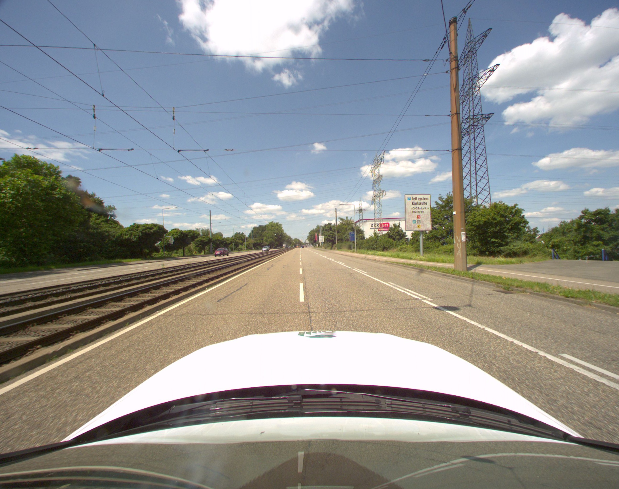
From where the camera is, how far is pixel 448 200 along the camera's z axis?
106 feet

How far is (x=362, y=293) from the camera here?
7171mm

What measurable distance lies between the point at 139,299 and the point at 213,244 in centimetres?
6150

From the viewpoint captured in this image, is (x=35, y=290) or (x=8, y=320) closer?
(x=8, y=320)

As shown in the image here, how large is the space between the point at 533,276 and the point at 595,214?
3182cm

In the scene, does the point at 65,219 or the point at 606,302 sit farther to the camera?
the point at 65,219

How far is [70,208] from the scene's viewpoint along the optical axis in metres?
23.6

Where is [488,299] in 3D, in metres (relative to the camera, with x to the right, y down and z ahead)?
(4.66, 1.48, 6.19)

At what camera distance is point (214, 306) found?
6044 mm

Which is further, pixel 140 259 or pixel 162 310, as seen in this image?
pixel 140 259

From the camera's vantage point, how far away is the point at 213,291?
7978mm

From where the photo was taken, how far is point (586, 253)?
89.6 feet

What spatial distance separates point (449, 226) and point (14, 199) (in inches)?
1816

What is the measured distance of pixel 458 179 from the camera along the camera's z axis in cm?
1077

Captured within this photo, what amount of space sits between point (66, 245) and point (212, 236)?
129 feet

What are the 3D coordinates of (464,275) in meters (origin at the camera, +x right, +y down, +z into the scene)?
(6.20, 1.33, 9.55)

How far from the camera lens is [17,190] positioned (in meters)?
20.5

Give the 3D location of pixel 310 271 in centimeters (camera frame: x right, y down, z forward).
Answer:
(-17, 163, 1327)

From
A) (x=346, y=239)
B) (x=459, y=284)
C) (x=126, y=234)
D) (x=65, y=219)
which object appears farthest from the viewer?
(x=346, y=239)

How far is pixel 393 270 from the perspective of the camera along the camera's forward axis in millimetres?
12885

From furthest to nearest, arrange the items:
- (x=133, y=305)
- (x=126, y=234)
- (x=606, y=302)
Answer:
(x=126, y=234) > (x=133, y=305) > (x=606, y=302)

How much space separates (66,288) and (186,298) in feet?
23.4

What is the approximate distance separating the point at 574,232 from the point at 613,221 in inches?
153
